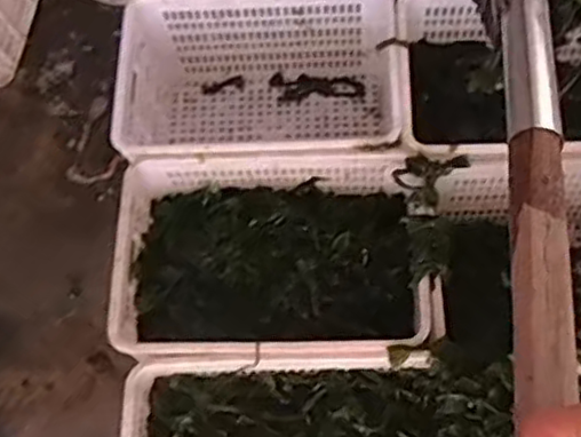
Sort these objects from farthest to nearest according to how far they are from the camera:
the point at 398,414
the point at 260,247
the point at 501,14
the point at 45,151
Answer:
the point at 45,151
the point at 260,247
the point at 398,414
the point at 501,14

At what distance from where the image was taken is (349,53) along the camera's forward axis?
1682mm

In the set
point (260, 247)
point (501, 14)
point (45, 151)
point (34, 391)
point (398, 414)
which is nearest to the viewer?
point (501, 14)

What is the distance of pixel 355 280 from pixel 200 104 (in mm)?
610

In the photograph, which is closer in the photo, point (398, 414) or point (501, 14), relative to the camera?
point (501, 14)

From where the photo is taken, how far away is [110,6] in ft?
6.258

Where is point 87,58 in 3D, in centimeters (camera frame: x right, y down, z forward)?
(-47.8, -37.6, 183.3)

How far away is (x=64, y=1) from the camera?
1904 mm

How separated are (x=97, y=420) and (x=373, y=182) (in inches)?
27.93

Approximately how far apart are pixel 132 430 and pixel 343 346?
14.00 inches

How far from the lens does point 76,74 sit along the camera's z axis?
1.812 meters

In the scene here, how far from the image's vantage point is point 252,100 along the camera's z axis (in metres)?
1.734

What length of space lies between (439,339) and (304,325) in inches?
9.09

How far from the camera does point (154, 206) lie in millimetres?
1478

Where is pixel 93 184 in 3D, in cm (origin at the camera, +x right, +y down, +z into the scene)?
(-42.6, -7.4, 169.2)

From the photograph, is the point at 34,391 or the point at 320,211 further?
the point at 34,391

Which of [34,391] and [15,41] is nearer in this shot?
[34,391]

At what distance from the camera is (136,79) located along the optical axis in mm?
1564

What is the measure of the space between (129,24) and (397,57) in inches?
21.44

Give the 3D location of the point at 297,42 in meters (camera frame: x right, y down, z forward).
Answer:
(0.016, -0.380, 1.658)

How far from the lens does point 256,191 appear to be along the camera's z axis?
146.6 cm

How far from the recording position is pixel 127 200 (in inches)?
54.24

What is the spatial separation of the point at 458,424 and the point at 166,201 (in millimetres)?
671
